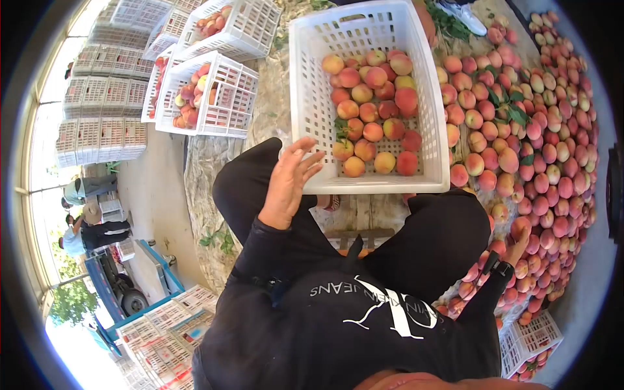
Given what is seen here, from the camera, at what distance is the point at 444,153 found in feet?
1.106

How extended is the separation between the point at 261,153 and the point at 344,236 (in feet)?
1.540

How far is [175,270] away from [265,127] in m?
1.568

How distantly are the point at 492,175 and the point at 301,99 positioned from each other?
64.5 centimetres

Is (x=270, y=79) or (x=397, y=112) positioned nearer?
(x=397, y=112)

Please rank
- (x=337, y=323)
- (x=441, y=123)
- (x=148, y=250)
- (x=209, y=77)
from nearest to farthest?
(x=337, y=323) → (x=441, y=123) → (x=209, y=77) → (x=148, y=250)

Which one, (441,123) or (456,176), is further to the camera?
(456,176)

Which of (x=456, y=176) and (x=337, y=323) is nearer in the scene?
(x=337, y=323)

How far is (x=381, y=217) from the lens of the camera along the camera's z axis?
707mm

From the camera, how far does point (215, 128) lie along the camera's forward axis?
0.693 meters

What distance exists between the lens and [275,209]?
32.4cm

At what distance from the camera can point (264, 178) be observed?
37.1cm

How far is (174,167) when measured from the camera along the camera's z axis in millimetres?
1167

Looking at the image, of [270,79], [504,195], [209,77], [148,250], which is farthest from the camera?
[148,250]

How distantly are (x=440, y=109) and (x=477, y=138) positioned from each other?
0.324 m

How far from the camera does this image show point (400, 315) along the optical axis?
217 mm

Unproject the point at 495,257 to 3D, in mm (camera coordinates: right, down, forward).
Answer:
(481, 174, 357)

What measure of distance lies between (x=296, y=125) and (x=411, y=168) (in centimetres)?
37.7

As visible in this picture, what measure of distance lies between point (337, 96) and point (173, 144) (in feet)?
4.089

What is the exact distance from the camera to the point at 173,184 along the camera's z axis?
1.193 m

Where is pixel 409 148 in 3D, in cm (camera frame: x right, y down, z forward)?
(29.8, -14.5, 59.0)

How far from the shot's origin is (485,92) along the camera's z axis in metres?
0.452

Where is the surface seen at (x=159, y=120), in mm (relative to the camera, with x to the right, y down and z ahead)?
(-843, -386, 762)
